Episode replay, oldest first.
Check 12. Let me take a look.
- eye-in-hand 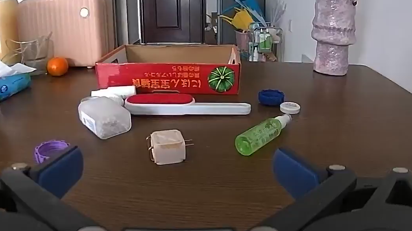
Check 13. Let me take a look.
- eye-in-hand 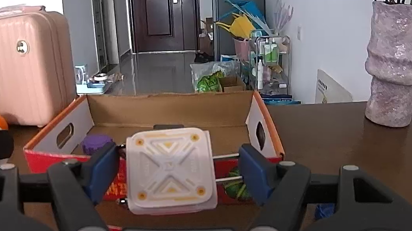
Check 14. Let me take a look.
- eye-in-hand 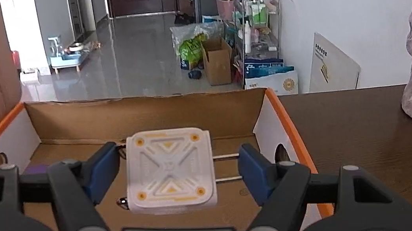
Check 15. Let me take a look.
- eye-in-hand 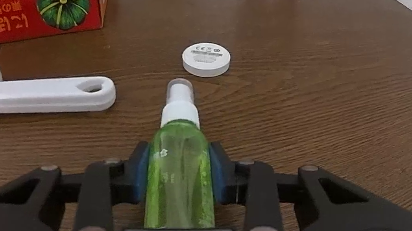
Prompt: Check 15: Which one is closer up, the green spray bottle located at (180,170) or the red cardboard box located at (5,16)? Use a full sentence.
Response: Between the red cardboard box located at (5,16) and the green spray bottle located at (180,170), the nearer to the camera turns out to be the green spray bottle.

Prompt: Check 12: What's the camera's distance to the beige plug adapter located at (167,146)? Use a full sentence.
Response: The distance from the camera to the beige plug adapter located at (167,146) is 381 mm.

